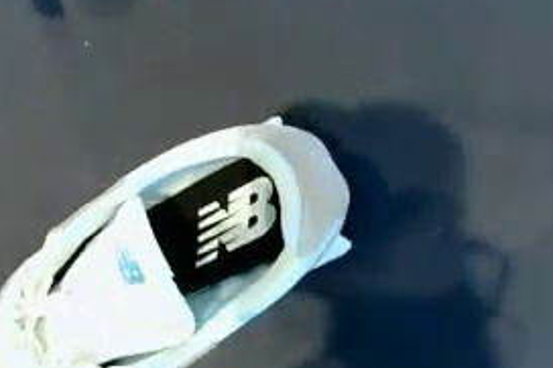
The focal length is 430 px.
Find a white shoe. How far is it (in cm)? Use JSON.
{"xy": [206, 234], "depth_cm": 24.2}
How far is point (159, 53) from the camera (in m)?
0.28
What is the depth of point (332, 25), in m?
0.26
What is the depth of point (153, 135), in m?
0.29
